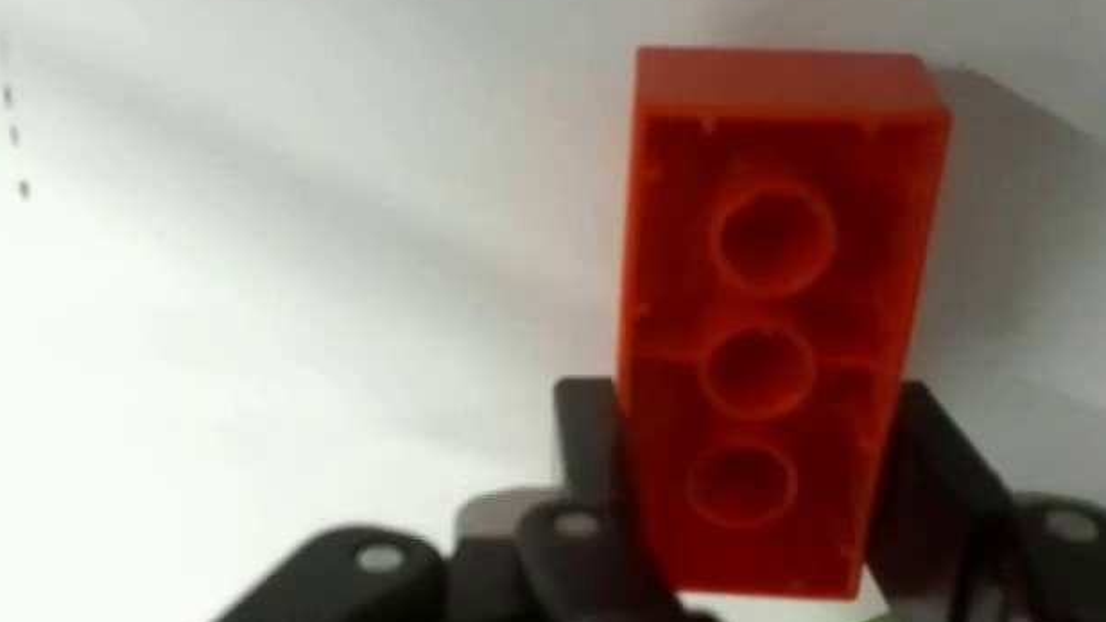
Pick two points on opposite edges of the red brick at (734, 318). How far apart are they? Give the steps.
Physical size ≈ 3.2 cm
Edges: (618, 311), (911, 331)
Size in pixels = √((911 − 618)² + (331 − 311)²) = 294 px
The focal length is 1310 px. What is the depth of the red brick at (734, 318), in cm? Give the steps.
Depth = focal length × physical size / size in pixels = 1310 × 3.2 / 294 = 14.3 cm
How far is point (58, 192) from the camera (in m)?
0.19
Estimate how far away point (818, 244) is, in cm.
14.1
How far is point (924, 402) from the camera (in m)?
0.16
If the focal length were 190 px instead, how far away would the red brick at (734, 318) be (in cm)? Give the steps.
Depth = focal length × physical size / size in pixels = 190 × 3.2 / 294 = 2.1 cm
